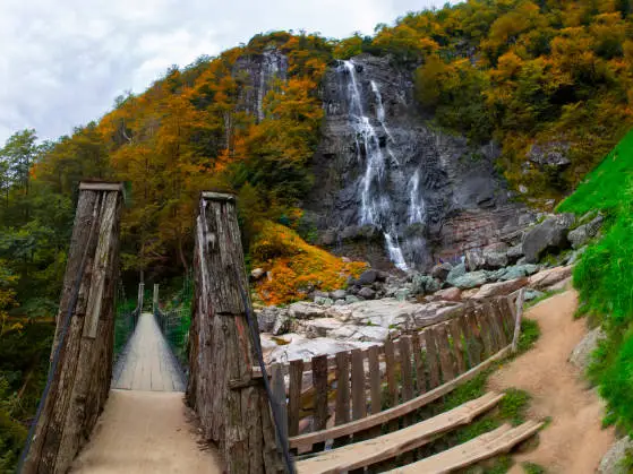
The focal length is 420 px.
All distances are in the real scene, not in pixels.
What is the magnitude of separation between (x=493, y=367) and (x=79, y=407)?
16.5 feet

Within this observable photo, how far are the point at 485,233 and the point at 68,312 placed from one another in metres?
18.2

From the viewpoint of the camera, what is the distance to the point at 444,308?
9247 millimetres

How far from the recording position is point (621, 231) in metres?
5.65

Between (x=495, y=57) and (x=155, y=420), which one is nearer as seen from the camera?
(x=155, y=420)

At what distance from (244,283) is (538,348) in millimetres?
4986

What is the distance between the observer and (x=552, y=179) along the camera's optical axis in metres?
19.1

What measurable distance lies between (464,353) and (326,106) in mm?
21956

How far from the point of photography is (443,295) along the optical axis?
35.5 feet

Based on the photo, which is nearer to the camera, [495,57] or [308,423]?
[308,423]

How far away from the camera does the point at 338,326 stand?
949 cm

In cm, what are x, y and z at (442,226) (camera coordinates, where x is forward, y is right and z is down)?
(1983, 594, -48)

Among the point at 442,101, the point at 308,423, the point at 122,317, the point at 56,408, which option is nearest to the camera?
the point at 56,408

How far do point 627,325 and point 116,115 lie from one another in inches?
1338

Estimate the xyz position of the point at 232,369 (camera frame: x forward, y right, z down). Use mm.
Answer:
(2314, -467, 736)

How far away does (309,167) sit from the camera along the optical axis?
73.9 ft

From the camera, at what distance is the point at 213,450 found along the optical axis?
8.47 feet

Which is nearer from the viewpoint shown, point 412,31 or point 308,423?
point 308,423

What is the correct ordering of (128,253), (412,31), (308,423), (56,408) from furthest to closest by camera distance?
(412,31) > (128,253) > (308,423) > (56,408)

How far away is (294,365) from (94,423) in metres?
1.77

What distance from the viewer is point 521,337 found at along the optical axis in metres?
6.17

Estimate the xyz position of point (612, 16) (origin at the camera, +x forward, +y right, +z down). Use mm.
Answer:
(21339, 14938, -11170)

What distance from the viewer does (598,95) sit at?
20.4m
